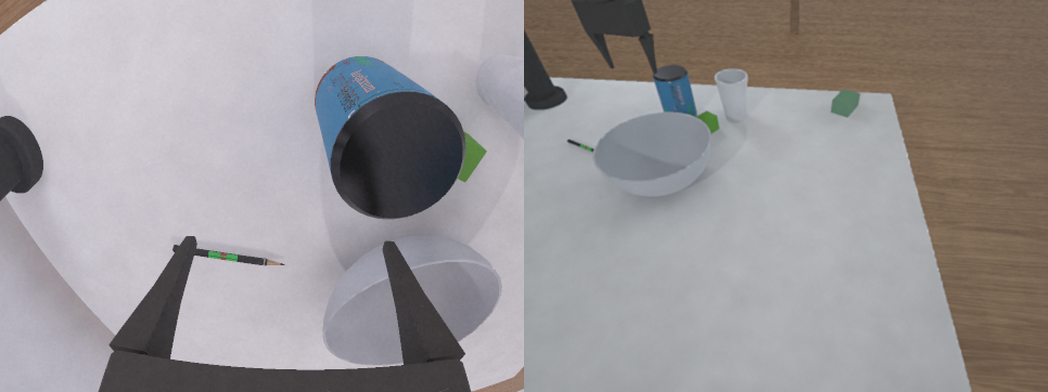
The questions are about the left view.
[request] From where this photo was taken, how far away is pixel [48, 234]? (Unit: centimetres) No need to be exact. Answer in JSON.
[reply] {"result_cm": 35}
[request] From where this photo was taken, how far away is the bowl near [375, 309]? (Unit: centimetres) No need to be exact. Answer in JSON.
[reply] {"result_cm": 36}
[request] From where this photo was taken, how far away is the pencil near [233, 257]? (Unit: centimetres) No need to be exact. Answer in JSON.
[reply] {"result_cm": 33}
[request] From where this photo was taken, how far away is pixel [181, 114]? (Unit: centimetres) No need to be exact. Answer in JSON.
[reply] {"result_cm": 25}
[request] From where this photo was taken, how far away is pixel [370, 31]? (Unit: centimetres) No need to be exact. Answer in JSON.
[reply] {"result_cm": 20}
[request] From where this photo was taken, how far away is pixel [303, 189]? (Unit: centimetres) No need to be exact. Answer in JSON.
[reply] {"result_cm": 28}
